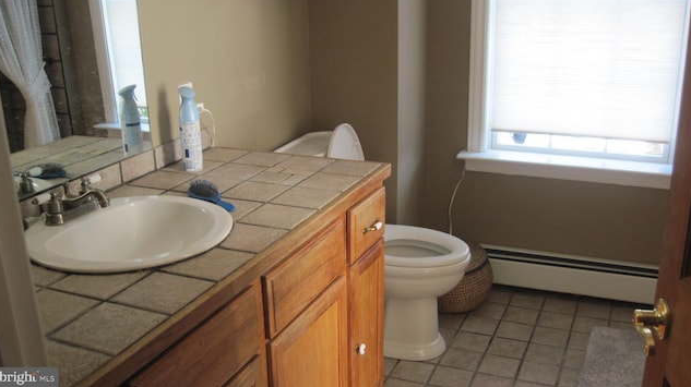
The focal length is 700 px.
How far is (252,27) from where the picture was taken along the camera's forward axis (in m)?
2.45

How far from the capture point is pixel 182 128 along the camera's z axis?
6.45ft

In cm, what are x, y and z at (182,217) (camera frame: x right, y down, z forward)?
(-39, 6, 170)

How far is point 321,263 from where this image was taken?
173cm

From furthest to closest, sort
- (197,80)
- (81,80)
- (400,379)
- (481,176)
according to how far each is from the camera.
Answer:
(481,176) > (400,379) > (197,80) > (81,80)

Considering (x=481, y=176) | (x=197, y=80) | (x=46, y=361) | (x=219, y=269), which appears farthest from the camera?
(x=481, y=176)

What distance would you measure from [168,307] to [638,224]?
235 centimetres

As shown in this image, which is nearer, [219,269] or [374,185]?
[219,269]

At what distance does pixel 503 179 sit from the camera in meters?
3.15

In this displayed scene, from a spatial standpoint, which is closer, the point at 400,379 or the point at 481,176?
the point at 400,379

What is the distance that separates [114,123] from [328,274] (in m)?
0.70

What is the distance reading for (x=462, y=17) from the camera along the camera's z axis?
301 cm

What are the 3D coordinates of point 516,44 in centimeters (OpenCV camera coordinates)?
(73, -64, 299)

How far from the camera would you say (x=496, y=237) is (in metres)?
3.26

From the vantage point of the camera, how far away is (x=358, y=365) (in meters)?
2.06

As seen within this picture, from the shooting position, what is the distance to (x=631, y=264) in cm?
304

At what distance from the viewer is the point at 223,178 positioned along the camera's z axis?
1935 mm

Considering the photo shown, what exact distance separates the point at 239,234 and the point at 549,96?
193 centimetres

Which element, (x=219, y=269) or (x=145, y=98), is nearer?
(x=219, y=269)

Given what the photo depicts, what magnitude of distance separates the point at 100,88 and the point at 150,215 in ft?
1.24

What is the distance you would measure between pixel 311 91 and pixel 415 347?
1127mm

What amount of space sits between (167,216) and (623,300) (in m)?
2.17

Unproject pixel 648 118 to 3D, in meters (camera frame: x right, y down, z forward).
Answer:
(1.24, -0.31, 2.88)
